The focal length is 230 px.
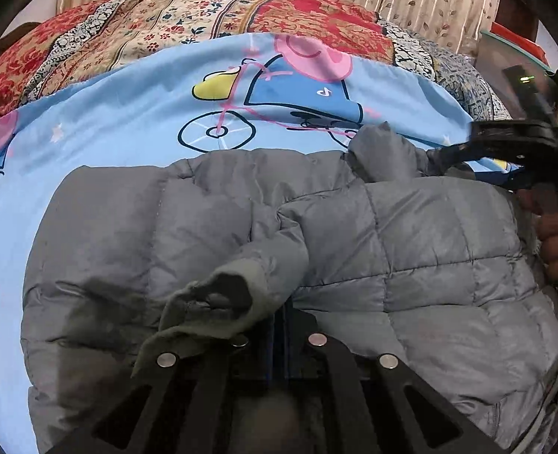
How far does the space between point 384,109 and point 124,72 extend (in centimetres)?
35.5

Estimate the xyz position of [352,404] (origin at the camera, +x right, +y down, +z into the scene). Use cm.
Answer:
(1.9, 4.5, 4.3)

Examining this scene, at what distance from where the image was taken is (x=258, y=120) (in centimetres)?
23.7

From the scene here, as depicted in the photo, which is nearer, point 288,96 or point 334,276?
point 334,276

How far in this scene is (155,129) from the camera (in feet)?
0.67

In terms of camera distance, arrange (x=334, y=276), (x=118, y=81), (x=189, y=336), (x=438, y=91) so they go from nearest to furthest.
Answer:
(x=189, y=336) → (x=334, y=276) → (x=118, y=81) → (x=438, y=91)

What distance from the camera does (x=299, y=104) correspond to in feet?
0.78

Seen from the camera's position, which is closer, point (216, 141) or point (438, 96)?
point (216, 141)

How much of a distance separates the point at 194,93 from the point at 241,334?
0.25 meters

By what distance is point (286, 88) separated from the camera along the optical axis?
24.1 cm

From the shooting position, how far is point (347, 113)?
249 mm

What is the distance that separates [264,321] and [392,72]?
381 millimetres

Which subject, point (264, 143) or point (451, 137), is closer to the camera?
point (264, 143)

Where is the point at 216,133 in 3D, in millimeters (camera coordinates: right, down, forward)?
(-63, -97, 215)

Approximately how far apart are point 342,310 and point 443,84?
1.389 feet

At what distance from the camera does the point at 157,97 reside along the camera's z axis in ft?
0.70

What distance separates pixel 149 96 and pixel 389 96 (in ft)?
1.07

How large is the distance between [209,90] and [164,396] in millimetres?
270

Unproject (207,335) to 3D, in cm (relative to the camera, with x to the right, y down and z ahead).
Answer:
(-2.6, 3.9, 7.3)

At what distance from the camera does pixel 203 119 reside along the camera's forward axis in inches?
8.75

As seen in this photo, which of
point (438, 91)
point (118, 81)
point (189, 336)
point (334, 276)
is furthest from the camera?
point (438, 91)

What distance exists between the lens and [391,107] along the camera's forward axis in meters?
0.27

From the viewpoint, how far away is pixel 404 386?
0.05 m
